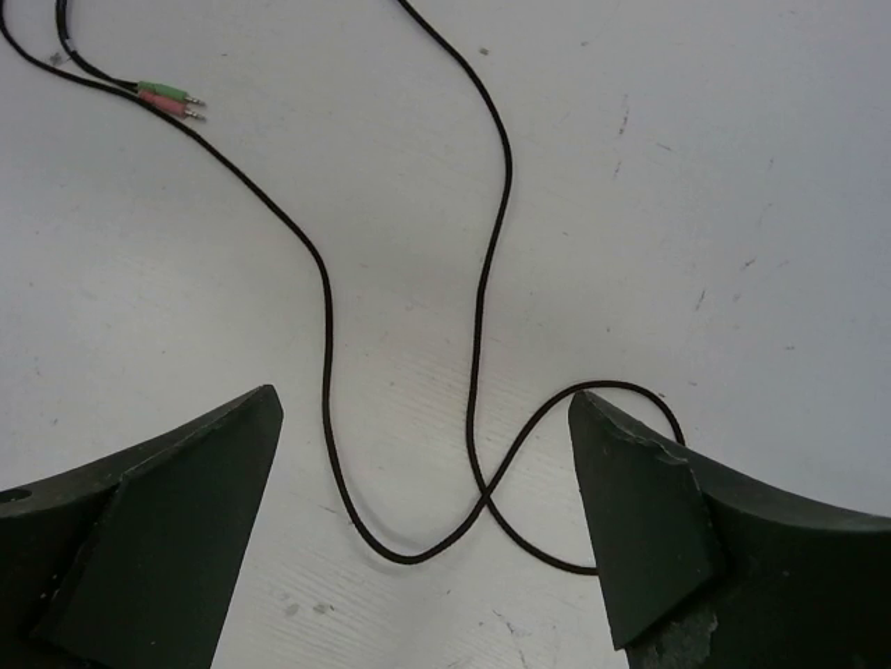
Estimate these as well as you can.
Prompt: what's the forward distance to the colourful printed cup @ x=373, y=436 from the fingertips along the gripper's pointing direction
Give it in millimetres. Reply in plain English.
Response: There isn't a colourful printed cup in this view.

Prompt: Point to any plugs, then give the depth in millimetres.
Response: x=170, y=98, 365 millimetres

